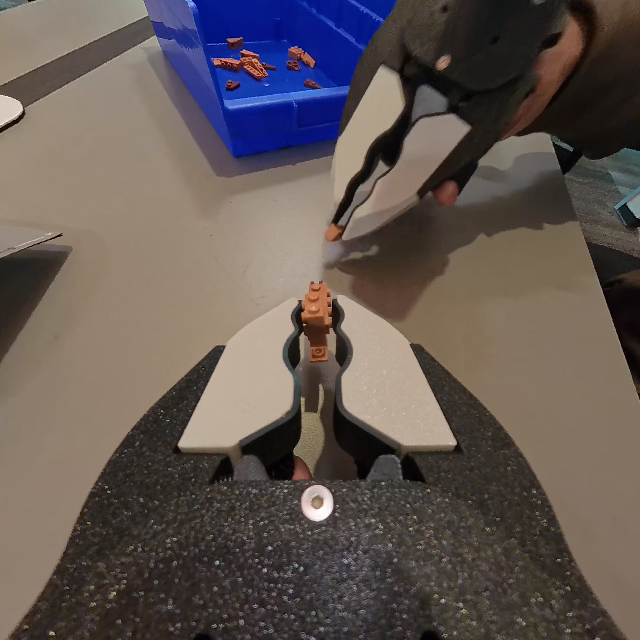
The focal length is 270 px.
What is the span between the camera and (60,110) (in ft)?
0.886

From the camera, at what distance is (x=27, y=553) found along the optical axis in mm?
115

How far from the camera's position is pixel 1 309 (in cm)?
16.5

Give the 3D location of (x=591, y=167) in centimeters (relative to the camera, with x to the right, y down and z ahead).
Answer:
(195.2, -109.8, 193.3)

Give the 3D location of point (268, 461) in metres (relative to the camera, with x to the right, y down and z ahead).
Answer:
(-0.014, 0.038, 0.072)

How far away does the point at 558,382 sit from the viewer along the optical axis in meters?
0.186

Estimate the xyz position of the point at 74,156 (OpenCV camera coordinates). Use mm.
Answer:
(-220, -146, 240)

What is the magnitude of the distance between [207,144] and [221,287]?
18.0cm

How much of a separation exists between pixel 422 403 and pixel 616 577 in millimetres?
173

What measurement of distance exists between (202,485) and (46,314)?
0.613 ft

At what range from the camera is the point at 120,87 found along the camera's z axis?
0.304 metres

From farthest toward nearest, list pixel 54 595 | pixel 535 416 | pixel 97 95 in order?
pixel 97 95 > pixel 535 416 > pixel 54 595

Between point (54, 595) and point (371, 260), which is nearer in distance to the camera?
point (54, 595)

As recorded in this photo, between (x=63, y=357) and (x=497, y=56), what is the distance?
0.282 meters

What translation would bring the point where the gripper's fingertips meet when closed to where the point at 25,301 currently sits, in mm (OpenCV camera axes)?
(-185, -2, 25)

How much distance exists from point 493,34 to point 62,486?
0.301 meters

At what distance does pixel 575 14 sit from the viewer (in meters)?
0.156

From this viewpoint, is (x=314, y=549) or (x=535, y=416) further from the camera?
(x=535, y=416)

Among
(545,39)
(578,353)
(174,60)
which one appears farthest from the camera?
(174,60)

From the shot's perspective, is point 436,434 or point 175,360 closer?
point 436,434

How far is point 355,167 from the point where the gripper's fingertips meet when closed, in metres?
0.094

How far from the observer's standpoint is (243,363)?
0.286ft

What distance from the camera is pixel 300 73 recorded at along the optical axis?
0.368m

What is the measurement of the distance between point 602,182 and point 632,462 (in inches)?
104.29

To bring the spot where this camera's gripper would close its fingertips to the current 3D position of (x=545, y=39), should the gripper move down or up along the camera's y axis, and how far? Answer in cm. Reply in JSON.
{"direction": "up", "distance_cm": 12.4}

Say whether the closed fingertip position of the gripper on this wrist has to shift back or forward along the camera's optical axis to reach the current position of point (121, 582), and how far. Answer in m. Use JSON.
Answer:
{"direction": "back", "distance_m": 0.103}

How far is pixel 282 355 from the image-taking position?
0.090 m
